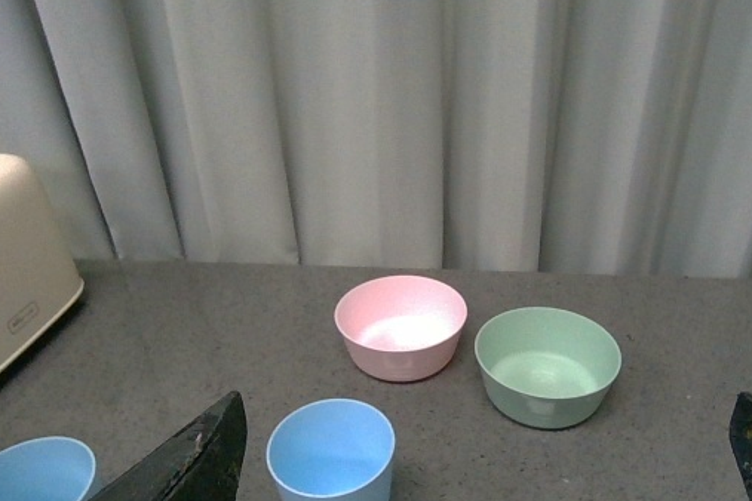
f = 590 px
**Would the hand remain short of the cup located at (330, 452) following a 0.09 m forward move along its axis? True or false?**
true

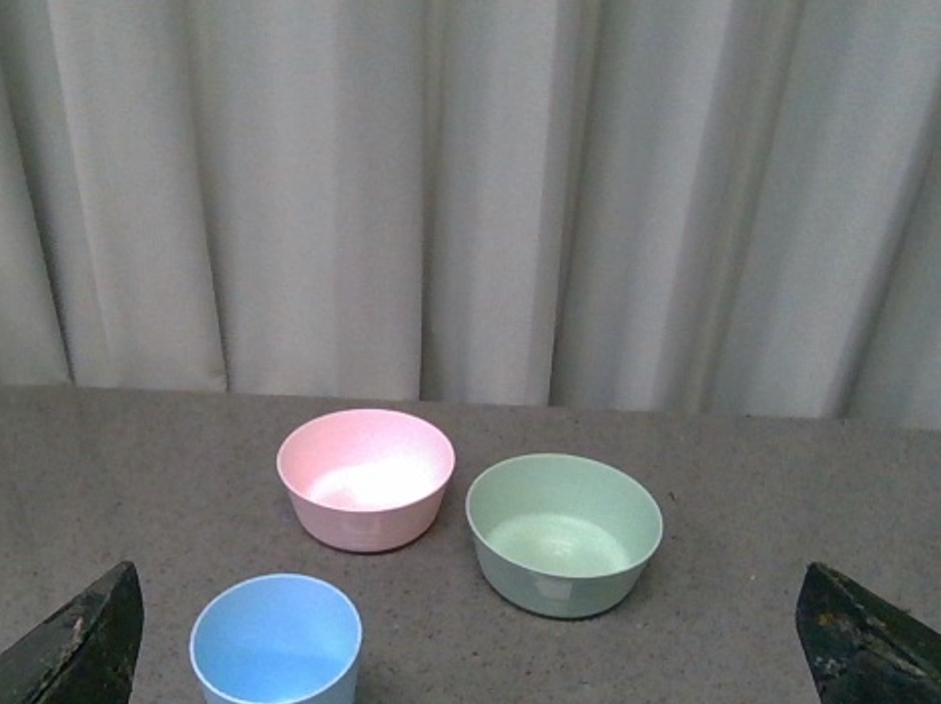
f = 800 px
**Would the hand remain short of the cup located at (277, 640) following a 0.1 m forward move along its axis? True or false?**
true

